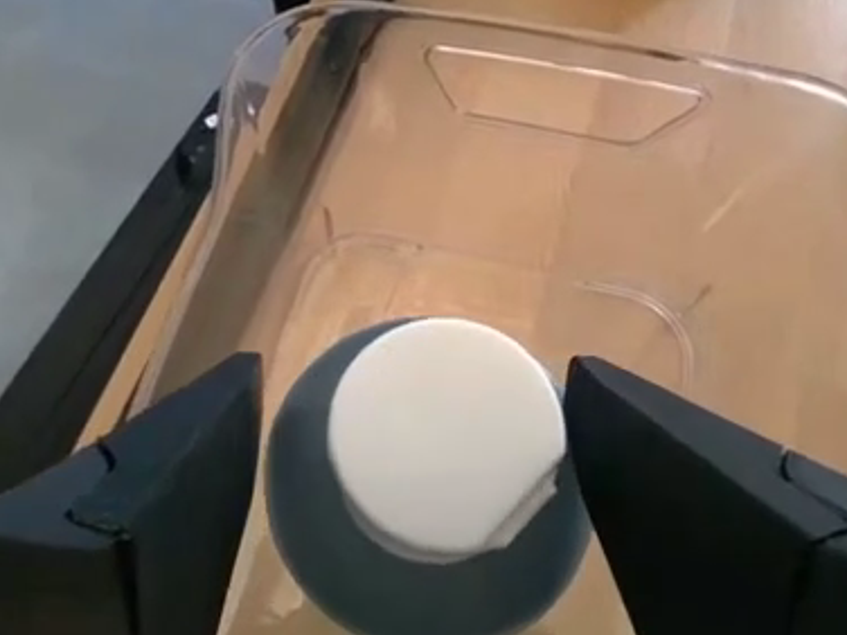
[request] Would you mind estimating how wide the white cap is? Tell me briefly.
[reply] Probably around 3.0 centimetres.
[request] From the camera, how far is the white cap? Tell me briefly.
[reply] The camera is 9.0 centimetres from the white cap.
